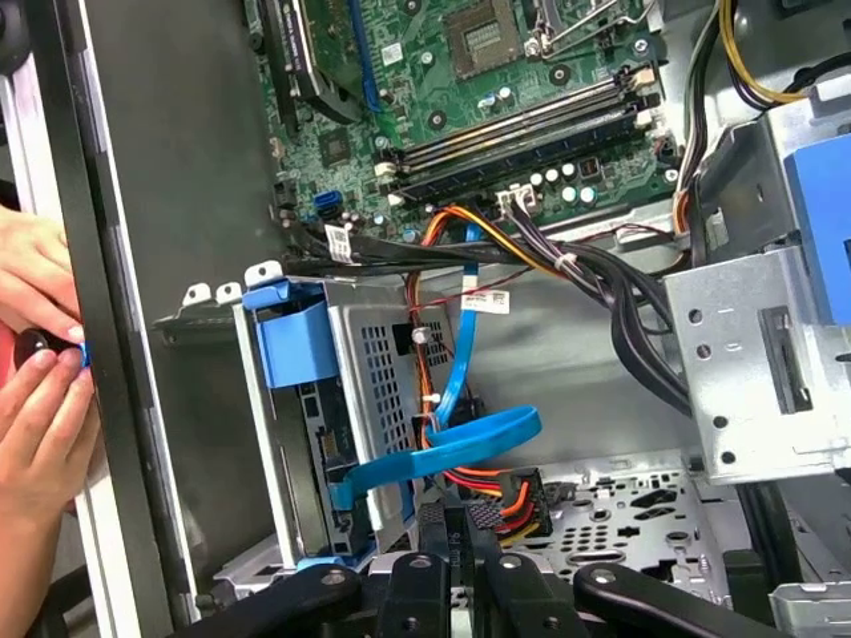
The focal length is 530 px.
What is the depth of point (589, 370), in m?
0.31
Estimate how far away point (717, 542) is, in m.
0.18
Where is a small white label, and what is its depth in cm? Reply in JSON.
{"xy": [338, 238], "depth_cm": 26.8}
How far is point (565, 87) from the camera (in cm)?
29.5
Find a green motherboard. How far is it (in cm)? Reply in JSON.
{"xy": [459, 65], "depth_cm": 31.6}
